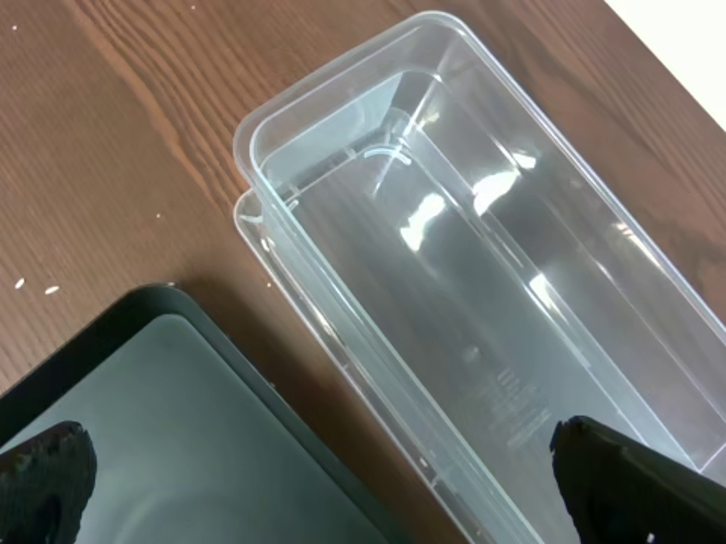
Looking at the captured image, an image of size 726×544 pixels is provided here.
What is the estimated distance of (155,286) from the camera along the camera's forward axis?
10.46 inches

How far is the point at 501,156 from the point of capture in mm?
350

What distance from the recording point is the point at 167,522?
254 mm

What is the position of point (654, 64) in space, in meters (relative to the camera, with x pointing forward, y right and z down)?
(0.410, 0.230, -0.166)

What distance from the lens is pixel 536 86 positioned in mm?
380

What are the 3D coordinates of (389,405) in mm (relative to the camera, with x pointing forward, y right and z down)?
(289, 15, 78)

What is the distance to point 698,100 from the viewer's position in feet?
1.337

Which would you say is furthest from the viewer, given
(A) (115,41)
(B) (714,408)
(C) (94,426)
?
(B) (714,408)

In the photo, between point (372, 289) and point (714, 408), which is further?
point (714, 408)

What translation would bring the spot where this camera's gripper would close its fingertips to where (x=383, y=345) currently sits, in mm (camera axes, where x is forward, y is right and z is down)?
(125, 18, -1)

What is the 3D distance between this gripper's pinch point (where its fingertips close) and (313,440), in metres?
0.189

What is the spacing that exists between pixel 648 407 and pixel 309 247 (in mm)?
258

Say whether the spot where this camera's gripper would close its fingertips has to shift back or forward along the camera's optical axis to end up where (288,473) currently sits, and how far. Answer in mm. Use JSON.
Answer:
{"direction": "forward", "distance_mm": 177}

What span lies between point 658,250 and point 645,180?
5.6 cm

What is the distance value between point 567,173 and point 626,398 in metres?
0.150

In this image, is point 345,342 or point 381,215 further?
point 381,215

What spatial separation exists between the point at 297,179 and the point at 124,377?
0.156 metres

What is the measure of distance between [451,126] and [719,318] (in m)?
0.232

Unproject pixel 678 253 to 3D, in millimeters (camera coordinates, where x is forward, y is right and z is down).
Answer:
(371, 225, -14)

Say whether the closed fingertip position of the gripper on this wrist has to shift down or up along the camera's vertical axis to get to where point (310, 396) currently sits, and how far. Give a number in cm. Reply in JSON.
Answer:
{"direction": "down", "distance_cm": 3.9}

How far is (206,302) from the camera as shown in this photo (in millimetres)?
286

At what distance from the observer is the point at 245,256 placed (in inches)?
11.74

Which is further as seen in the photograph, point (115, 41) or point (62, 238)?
point (115, 41)

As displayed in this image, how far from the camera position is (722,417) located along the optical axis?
0.341 meters

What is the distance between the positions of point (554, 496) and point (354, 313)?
185 mm

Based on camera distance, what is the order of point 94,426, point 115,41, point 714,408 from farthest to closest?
1. point 714,408
2. point 115,41
3. point 94,426

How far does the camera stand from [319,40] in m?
0.349
